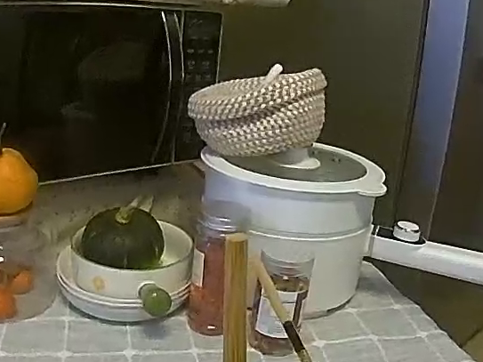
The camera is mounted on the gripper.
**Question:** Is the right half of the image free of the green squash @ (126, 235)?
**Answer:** yes

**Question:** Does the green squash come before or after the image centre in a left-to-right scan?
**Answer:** before

